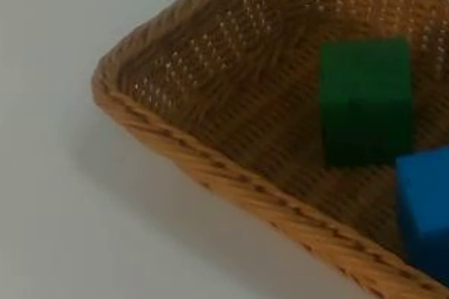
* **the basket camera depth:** 445 millimeters.
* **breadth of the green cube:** 48 millimeters.
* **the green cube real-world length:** 68 millimeters.
